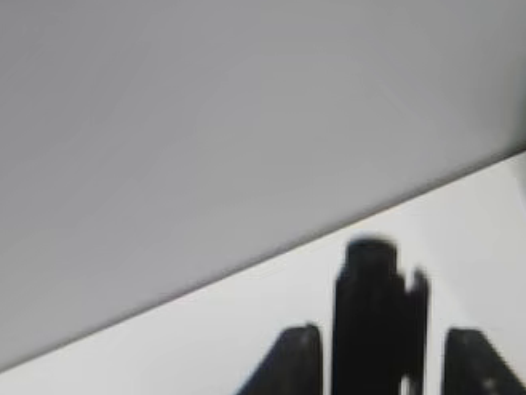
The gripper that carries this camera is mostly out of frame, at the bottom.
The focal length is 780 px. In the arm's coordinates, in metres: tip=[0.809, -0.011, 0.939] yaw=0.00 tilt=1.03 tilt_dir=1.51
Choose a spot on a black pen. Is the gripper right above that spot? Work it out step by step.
Black pen: at (371, 379)
Where the gripper would land: (378, 379)
Offset right in the image ≈ -0.002 m
Offset up in the image ≈ -0.005 m
Image right, in the arm's axes = (cos(yaw), sin(yaw)) = (cos(0.00), sin(0.00)) = (1.000, 0.000)
Image up, in the arm's axes = (-sin(yaw), cos(yaw)) = (0.000, 1.000)
Move = offset right × image right + offset up × image up = -0.002 × (1.000, 0.000) + (-0.005) × (0.000, 1.000) = (-0.002, -0.005) m
New position = tip + move = (0.809, -0.011) + (-0.002, -0.005) = (0.807, -0.016) m
Length of the move = √((-0.002)² + (-0.005)²) = 0.005 m
Lined up (within 0.02 m)? 0.005 < 0.02, so yes
